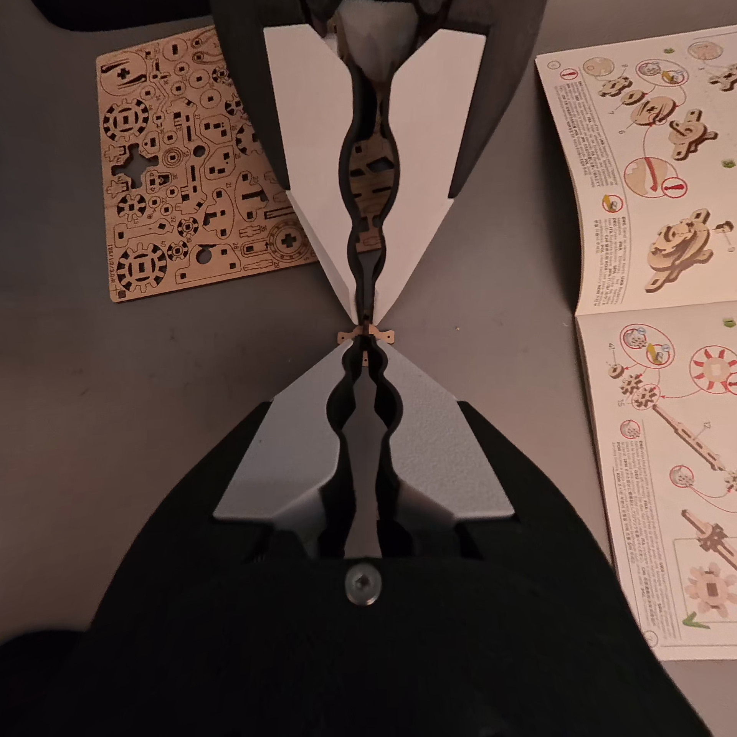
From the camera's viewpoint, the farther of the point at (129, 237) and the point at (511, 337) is the point at (129, 237).
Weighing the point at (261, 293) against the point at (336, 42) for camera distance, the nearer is the point at (336, 42).
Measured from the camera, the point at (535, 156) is 16 cm away.
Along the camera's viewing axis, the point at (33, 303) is 18 cm out.
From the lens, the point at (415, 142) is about 10 cm away.
